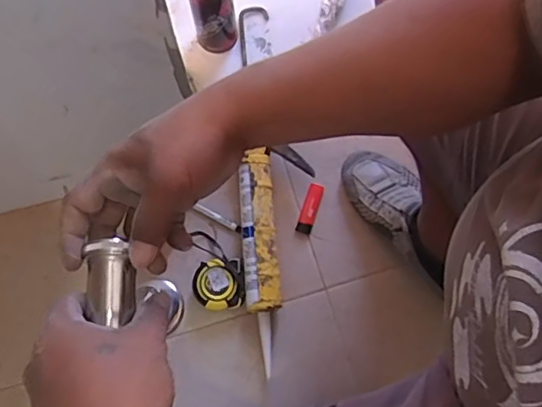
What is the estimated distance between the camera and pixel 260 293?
781 mm

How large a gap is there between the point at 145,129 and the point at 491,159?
0.337 meters

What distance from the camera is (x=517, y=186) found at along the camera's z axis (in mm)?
353

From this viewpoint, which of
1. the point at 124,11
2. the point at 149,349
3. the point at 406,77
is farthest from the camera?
the point at 124,11

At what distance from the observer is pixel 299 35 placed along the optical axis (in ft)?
3.006

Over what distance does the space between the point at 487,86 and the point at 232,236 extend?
54.0cm

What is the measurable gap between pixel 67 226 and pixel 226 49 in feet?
1.933

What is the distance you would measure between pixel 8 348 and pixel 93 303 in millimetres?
534

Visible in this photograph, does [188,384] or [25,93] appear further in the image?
[188,384]

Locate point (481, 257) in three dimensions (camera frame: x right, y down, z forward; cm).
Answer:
(14.5, 3.7, 37.3)

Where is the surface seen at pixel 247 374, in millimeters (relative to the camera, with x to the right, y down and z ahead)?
(-35, 252, 807)

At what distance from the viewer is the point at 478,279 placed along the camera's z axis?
1.216 feet

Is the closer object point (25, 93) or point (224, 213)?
point (25, 93)

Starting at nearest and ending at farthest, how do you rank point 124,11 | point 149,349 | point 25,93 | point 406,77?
point 149,349, point 406,77, point 124,11, point 25,93

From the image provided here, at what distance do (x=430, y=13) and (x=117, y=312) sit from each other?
0.288 metres

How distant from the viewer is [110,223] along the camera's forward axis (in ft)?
1.339

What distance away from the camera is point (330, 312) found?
2.756ft

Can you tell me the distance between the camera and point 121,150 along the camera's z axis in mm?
366

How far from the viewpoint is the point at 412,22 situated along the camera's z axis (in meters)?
0.360

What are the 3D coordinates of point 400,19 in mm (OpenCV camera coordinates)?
(88, -125, 365)

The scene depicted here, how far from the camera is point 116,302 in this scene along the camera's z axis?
0.365m

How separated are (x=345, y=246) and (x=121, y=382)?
0.585m

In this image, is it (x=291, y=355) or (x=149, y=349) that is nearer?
(x=149, y=349)
